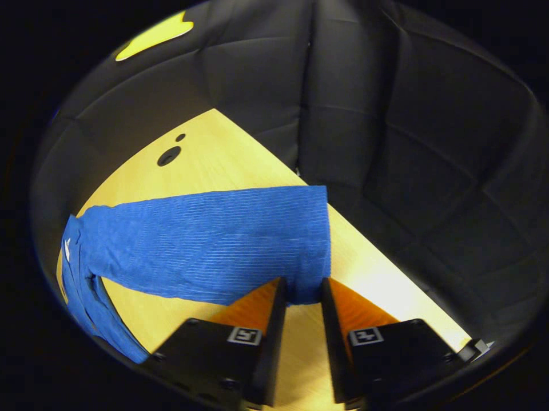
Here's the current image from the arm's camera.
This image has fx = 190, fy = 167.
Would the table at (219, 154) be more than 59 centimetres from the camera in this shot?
No.
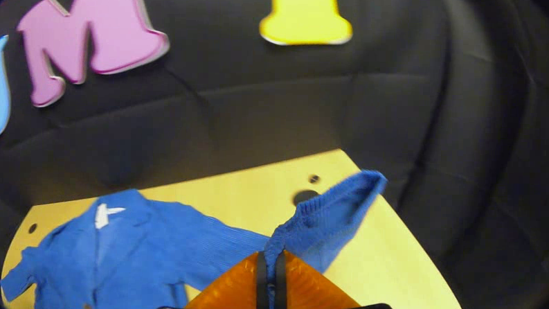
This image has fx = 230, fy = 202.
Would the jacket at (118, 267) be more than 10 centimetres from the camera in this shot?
Yes.
